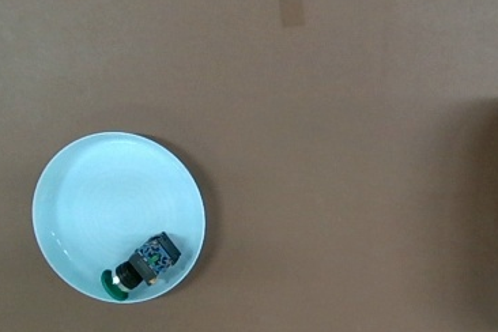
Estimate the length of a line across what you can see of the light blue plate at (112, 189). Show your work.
True span ≈ 18.1 cm
Edge pixels: (60, 276), (176, 160)
Apparent span = √((176 − 60)² + (276 − 160)²) = 164 px
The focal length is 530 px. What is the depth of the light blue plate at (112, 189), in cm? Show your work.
Distance = focal length × true span ÷ apparent span = 530 × 18.1 ÷ 164 = 58.5 cm
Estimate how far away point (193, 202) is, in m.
0.556
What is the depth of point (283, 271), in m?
0.571
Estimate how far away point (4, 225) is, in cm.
57.9
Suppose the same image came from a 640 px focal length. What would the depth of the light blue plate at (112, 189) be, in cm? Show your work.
Distance = focal length × true span ÷ apparent span = 640 × 18.1 ÷ 164 = 70.6 cm
